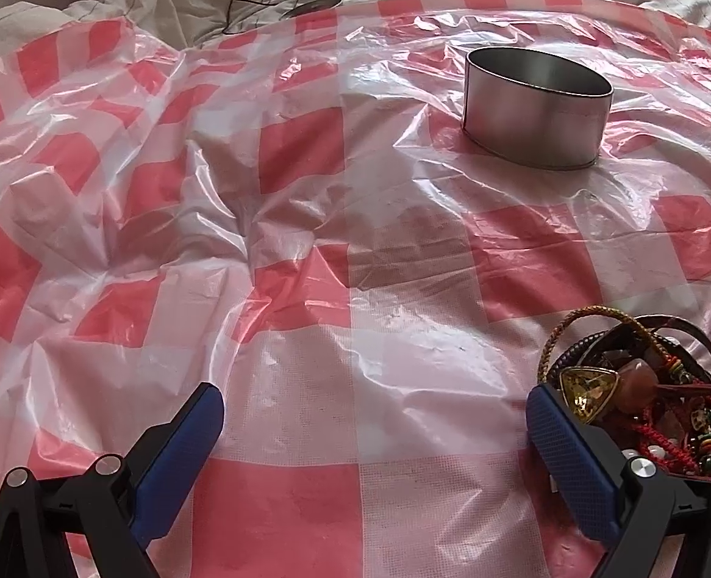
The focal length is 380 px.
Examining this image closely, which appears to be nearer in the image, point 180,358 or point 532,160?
point 180,358

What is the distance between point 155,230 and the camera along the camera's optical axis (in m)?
0.213

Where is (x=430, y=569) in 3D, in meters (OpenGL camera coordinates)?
(0.021, -0.082, -0.086)

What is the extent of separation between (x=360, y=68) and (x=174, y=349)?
0.251 m

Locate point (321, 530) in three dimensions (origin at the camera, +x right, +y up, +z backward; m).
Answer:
(-0.012, -0.075, -0.100)

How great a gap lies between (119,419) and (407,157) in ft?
0.645

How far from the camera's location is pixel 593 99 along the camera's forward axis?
156 mm

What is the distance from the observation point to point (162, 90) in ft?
1.129

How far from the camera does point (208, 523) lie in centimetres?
10.3

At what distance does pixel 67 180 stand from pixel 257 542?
0.802 ft

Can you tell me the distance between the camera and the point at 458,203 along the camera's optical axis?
17.5 cm

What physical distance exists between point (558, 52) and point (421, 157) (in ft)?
0.855

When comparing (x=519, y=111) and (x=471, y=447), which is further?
(x=519, y=111)

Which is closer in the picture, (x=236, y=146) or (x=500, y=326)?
(x=500, y=326)

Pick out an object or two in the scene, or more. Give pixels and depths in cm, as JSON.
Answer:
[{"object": "red-and-white checked plastic sheet", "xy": [314, 263], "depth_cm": 18.2}, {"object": "round open metal tin", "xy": [537, 107], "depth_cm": 16.8}]

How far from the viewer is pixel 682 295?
5.11 inches

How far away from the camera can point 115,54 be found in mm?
311

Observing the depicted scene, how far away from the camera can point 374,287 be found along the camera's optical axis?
6.61 inches
